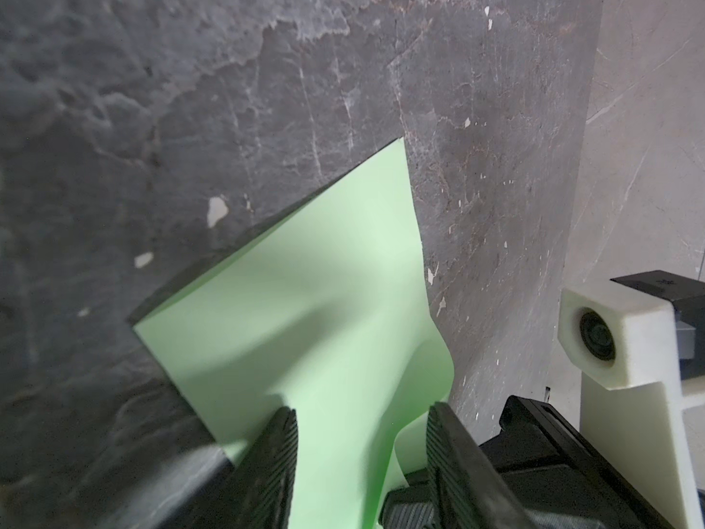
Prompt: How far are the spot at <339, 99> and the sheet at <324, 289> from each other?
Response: Approx. 5.3 centimeters.

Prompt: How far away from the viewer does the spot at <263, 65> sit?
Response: Approx. 7.2 centimeters.

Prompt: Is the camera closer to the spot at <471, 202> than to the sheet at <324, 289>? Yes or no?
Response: No.

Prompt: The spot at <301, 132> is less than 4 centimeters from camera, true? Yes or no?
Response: No.

